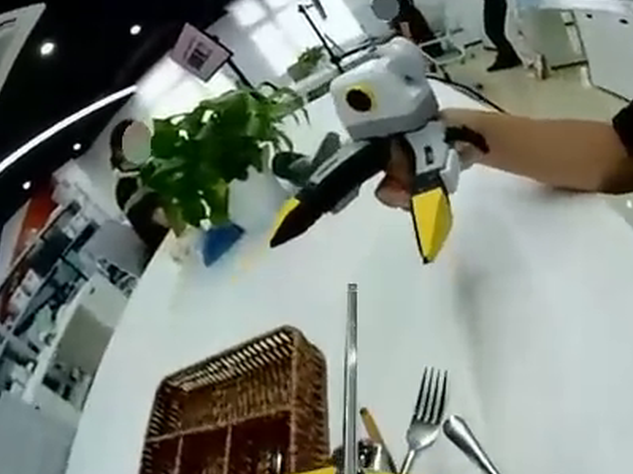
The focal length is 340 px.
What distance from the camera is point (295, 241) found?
0.580 m

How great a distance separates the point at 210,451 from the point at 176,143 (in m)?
0.547

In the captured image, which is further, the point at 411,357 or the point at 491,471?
the point at 411,357

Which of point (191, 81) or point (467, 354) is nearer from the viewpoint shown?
point (467, 354)

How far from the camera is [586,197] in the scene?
30.3 centimetres

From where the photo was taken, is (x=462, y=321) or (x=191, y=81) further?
(x=191, y=81)

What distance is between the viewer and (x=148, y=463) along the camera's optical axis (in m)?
0.311

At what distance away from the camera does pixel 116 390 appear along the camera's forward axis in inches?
23.98

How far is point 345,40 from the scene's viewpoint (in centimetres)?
411.7

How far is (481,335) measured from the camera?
0.261m

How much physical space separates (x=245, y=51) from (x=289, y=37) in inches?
24.66

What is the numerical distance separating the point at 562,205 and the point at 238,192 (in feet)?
1.847

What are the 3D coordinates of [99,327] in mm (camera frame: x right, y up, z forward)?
(-1863, -645, 2336)

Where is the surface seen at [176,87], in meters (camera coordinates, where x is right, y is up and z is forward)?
(-2.148, 2.378, 4.501)

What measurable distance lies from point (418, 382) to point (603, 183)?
320 millimetres

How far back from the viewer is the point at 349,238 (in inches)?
19.44

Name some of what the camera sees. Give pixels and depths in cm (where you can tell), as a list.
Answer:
- potted plant (207, 157): 57.8 cm
- fork (424, 420): 22.8 cm
- knife (351, 373)
- small sign (200, 53): 166.1 cm

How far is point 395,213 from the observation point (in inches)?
18.83
